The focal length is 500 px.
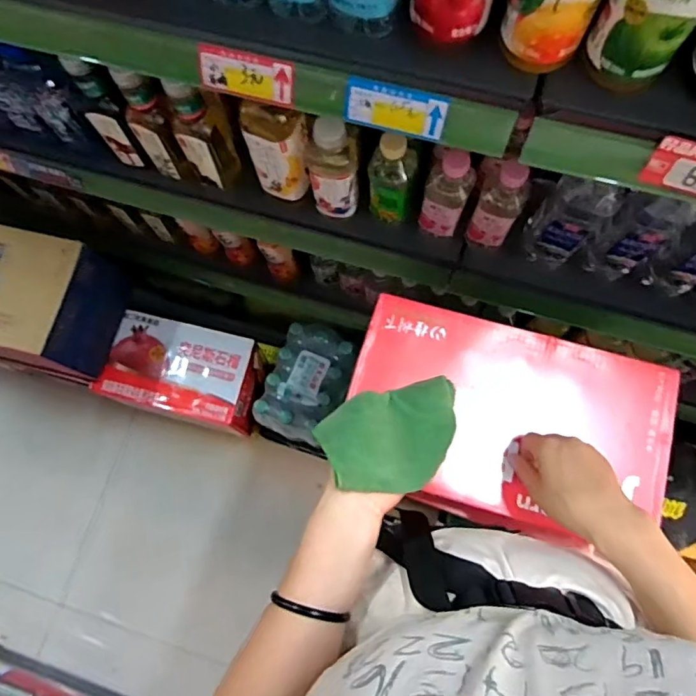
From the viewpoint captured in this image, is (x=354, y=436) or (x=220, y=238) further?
(x=220, y=238)

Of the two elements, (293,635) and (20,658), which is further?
(20,658)

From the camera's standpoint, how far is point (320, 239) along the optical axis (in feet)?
2.747

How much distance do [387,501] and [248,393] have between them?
72.3 cm

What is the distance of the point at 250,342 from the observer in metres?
1.125

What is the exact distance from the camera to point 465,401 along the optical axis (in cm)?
59.4

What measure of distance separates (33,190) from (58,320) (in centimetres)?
36.8

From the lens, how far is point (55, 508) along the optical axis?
1.508 m

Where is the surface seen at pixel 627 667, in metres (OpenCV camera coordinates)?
(0.149, 0.170, 0.267)

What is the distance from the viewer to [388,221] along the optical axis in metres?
0.751

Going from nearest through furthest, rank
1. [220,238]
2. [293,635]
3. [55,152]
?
1. [293,635]
2. [55,152]
3. [220,238]

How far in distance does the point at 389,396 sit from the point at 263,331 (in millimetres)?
842

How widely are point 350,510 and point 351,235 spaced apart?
48.6cm

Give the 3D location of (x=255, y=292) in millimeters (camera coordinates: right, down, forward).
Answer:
(-220, -132, 1201)

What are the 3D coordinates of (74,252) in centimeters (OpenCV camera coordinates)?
(-51.7, -18.1, 94.9)

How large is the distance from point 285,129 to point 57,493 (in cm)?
141.1

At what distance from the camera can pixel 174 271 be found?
4.045ft

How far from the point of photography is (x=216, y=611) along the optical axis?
4.785 feet

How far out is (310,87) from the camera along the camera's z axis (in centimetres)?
44.9

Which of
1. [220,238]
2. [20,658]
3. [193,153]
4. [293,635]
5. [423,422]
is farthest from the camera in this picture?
[20,658]

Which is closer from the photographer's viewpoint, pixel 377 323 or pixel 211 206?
pixel 377 323

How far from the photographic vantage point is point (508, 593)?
395mm

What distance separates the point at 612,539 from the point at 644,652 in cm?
15.8
